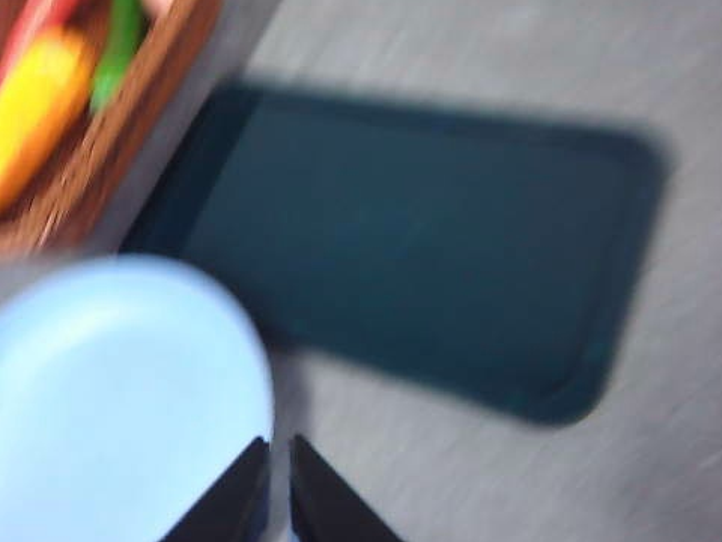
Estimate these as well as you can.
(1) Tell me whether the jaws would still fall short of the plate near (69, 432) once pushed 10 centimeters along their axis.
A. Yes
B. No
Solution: A
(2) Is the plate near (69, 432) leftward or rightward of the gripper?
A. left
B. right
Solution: A
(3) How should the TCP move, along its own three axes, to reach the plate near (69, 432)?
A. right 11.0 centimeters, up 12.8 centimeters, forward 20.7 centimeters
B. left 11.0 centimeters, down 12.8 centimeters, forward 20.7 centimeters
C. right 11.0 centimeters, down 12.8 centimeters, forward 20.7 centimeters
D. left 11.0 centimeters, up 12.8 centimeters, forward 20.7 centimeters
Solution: B
